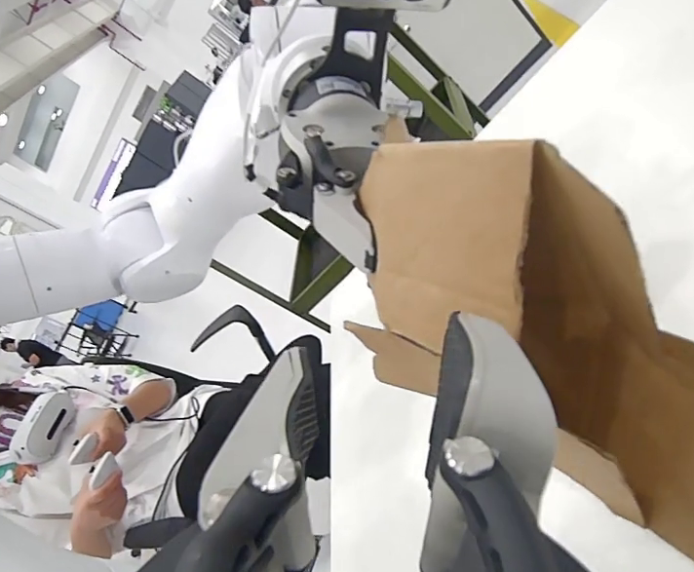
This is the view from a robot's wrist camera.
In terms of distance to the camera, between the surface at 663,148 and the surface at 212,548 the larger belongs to the surface at 663,148.
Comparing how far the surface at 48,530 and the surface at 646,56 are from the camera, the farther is the surface at 48,530.
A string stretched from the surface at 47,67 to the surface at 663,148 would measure 6884 mm.
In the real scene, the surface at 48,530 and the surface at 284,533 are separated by 1082 mm, point to point.
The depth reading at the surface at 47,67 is 5690 mm.
